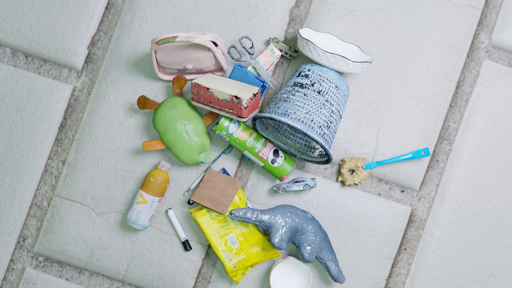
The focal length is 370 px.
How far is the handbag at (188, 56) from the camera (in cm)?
91.4
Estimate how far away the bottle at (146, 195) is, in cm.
99.0
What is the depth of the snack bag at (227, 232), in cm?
98.7
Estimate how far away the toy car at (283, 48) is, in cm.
100.9
